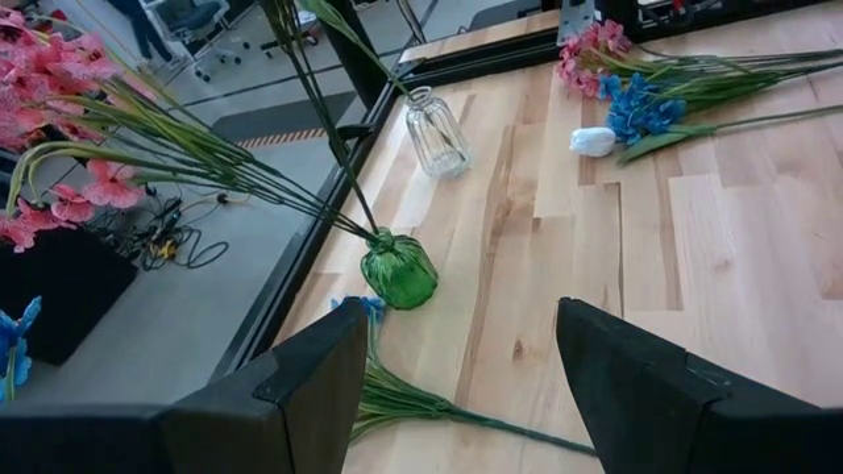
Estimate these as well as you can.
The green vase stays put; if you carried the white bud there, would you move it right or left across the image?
Left
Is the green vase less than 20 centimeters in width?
Yes
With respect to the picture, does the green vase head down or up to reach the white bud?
Up
